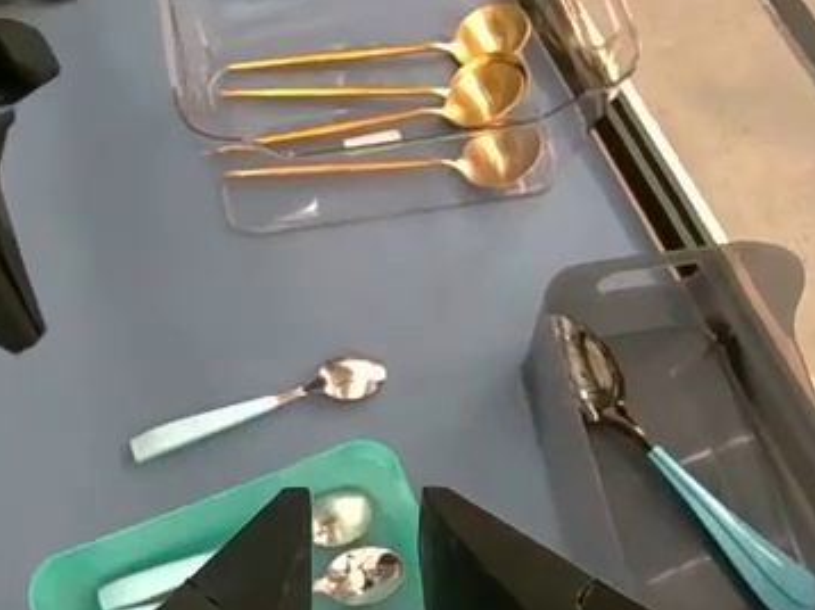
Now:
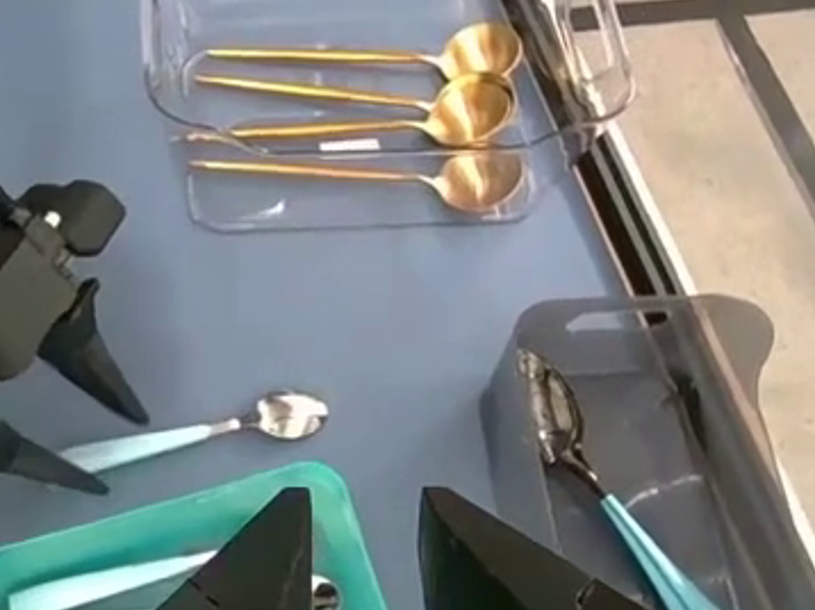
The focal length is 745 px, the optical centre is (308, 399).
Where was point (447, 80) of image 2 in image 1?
[460, 65]
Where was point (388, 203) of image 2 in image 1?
[414, 190]
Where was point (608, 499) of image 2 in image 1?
[656, 451]
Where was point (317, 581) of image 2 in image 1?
[376, 555]
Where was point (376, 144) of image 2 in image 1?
[398, 134]
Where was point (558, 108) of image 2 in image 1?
[572, 76]
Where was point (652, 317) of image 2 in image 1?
[683, 270]
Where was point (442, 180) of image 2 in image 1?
[464, 162]
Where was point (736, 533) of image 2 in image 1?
[788, 473]
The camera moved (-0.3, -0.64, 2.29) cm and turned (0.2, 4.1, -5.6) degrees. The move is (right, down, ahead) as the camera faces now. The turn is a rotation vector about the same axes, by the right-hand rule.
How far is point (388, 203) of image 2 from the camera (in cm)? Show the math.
Match in image 1: (414, 190)
Lens distortion: small
Corrected for the turn = (414, 190) rotated by (-0.2, -4.1, 5.6) degrees = (380, 203)
Parallax in x = 380 - 388 = -8 px, too small to triangulate
Estimated depth ~ 47.2 cm
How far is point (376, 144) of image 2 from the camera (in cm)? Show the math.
Match in image 1: (398, 134)
Lens distortion: small
Corrected for the turn = (398, 134) rotated by (-0.2, -4.1, 5.6) degrees = (369, 146)
Parallax in x = 369 - 376 = -7 px, too small to triangulate
Estimated depth ~ 48.5 cm
